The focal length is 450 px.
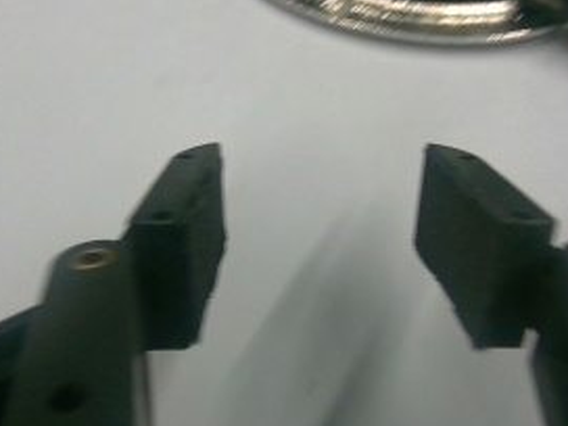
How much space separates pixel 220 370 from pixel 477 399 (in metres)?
0.065

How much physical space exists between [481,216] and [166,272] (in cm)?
5.6

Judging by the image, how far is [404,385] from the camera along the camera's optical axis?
0.371ft

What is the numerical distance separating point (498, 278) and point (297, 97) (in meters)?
0.108

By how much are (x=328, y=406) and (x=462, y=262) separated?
52mm

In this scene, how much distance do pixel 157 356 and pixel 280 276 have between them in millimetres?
40

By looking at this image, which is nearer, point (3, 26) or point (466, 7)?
point (466, 7)

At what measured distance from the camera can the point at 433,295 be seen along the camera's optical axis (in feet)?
0.404

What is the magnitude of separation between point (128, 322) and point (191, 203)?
27 millimetres

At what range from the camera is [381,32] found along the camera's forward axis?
6.86 inches

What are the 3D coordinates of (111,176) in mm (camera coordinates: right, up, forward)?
(-60, 13, 158)

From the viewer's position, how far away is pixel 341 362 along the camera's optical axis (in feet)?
0.387

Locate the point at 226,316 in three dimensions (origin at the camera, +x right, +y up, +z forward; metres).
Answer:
(-0.016, -0.029, 0.128)

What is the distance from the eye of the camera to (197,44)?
186 millimetres

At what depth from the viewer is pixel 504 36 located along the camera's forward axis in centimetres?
16.5

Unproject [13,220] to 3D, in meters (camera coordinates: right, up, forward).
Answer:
(-0.091, -0.002, 0.154)

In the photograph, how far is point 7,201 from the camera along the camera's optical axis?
0.158m

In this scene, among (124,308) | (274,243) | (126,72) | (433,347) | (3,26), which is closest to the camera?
(124,308)

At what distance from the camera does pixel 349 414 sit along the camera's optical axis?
111 millimetres

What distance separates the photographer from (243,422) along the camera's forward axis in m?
0.114

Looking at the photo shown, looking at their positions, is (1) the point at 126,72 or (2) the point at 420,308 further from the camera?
(1) the point at 126,72

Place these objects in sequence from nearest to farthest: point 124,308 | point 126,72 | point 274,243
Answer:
point 124,308, point 274,243, point 126,72

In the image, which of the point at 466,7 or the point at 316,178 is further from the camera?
the point at 466,7
